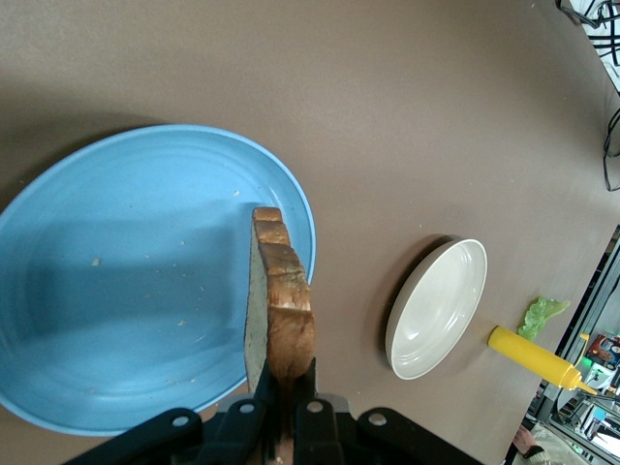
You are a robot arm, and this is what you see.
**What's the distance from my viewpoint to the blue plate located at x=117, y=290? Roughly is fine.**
About 0.22 metres from the camera.

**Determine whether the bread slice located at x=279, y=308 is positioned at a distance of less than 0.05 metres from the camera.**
No.

